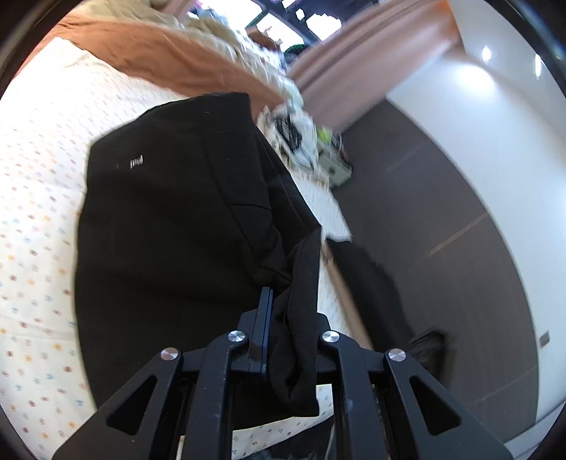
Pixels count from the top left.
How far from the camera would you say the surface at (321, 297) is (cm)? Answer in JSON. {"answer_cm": 44}
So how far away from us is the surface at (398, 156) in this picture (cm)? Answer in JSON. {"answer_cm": 145}
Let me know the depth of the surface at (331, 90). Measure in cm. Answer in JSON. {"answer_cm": 140}
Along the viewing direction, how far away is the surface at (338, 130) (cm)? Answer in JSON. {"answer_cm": 179}
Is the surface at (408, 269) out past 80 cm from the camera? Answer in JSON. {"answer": true}
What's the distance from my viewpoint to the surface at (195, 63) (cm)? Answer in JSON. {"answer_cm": 52}
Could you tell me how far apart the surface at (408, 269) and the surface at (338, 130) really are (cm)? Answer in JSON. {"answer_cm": 134}
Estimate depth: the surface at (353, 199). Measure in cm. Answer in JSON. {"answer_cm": 168}
